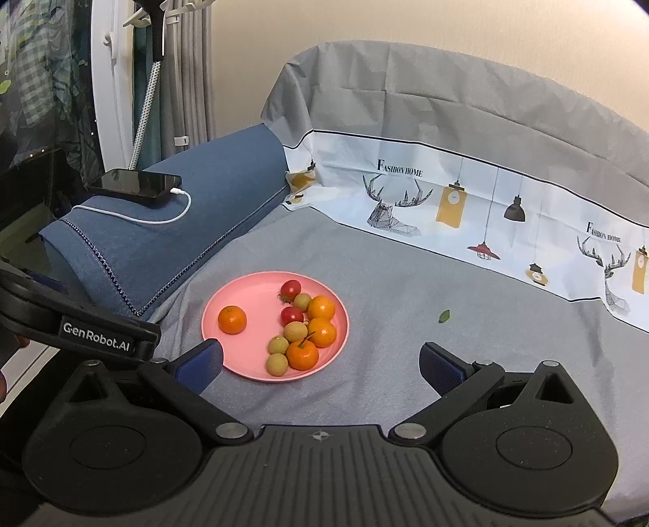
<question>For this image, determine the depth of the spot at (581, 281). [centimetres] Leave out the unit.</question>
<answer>50.6</answer>
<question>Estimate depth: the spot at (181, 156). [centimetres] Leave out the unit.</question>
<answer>52.2</answer>
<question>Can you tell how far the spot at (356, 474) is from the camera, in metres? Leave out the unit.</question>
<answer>0.046</answer>
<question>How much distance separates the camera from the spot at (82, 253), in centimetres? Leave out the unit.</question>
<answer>28.5</answer>
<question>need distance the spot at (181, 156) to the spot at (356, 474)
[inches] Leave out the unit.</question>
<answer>24.2</answer>
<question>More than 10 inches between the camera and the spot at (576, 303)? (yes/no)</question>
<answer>yes</answer>
